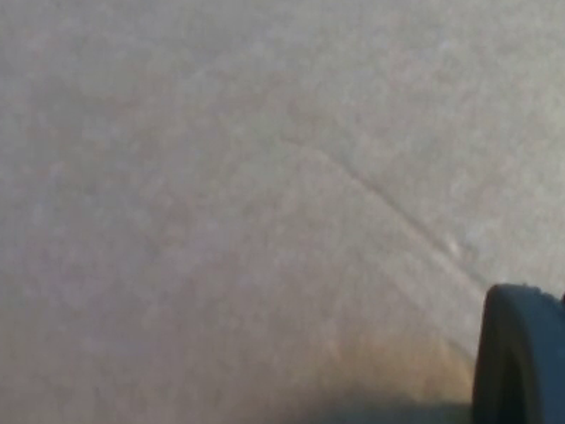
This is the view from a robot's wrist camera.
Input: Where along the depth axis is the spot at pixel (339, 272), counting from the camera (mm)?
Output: 132 millimetres
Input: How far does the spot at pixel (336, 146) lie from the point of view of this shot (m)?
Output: 0.144 metres
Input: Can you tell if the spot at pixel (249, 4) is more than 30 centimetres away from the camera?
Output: no
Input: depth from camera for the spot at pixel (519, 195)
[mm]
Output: 145 millimetres
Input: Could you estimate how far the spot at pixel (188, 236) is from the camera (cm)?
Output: 13.0 centimetres
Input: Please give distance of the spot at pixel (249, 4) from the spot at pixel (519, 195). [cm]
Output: 5.8 centimetres
